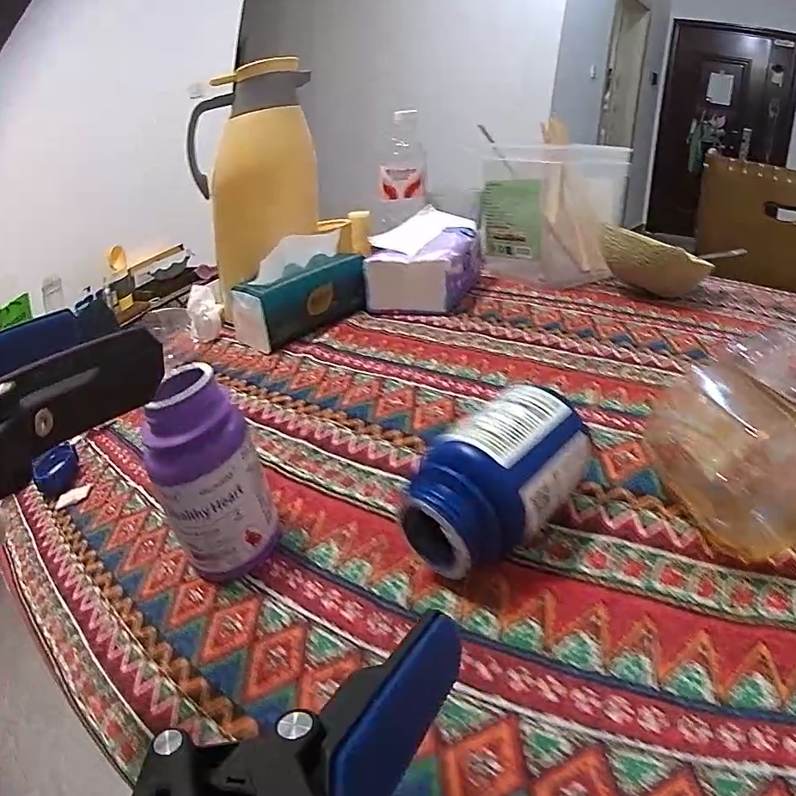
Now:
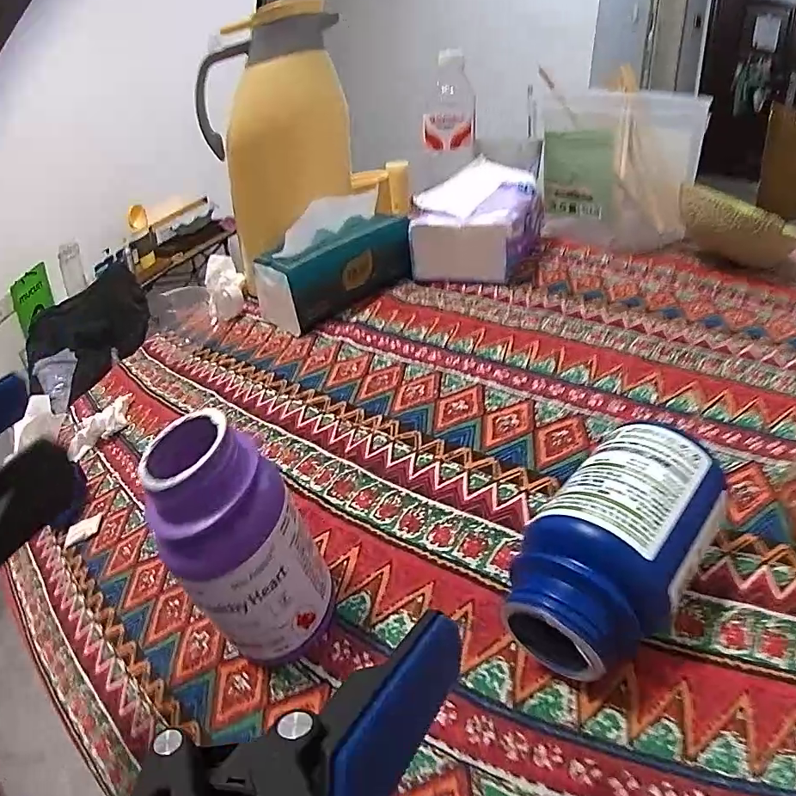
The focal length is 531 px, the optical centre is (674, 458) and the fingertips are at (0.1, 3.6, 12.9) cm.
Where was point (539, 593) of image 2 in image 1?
[420, 490]
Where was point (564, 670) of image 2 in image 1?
[443, 569]
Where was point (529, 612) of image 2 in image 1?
[410, 504]
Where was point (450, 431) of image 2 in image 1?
[385, 419]
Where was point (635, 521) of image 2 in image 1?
[497, 441]
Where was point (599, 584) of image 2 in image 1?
[469, 488]
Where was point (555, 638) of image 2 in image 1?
[430, 529]
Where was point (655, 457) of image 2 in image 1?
[521, 403]
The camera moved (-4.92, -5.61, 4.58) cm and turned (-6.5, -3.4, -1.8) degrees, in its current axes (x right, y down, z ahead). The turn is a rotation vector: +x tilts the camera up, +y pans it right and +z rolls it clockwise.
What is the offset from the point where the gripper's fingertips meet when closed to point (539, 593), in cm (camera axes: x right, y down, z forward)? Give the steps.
Same point in image 1: (420, 490)
Lens distortion: noticeable, but triangulation still works here
Without the rotation = (420, 490) rotated by (6.5, 3.4, 1.8) degrees = (458, 422)
Disparity in y = 422 - 593 = -171 px
Pixels from centre = 422 - 458 = -36 px
Depth = (focal length * move down - pixels from centre * move ahead) / disparity = (531 * (-5.61) - (-36) * 4.58) / (-171) = (-2978.91 - (-164.88)) / (-171) = -2814.03 / (-171) = 16.5 cm
Right of the camera ~ -4.4 cm
Down from the camera ~ 4.4 cm
Offset = (right, down, depth) - fingertips = (-4.4, 4.4, 16.5) - (0.1, 3.6, 12.9) = (-4.5, 0.8, 3.6) cm
Between the fingers? no
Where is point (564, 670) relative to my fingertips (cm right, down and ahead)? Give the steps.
Same point in image 1: (443, 569)
Lens distortion: noticeable, but triangulation still works here
Without the rotation = (443, 569) rotated by (6.5, 3.4, 1.8) degrees = (481, 499)
Disparity in y = 499 - 670 = -171 px
Pixels from centre = 499 - 458 = 41 px
Depth = (focal length * move down - pixels from centre * move ahead) / disparity = (531 * (-5.61) - 41 * 4.58) / (-171) = (-2978.91 - 187.78) / (-171) = -3166.69 / (-171) = 18.5 cm
Right of the camera ~ -4.1 cm
Down from the camera ~ 7.9 cm
Offset = (right, down, depth) - fingertips = (-4.1, 7.9, 18.5) - (0.1, 3.6, 12.9) = (-4.2, 4.3, 5.6) cm
Between the fingers? no
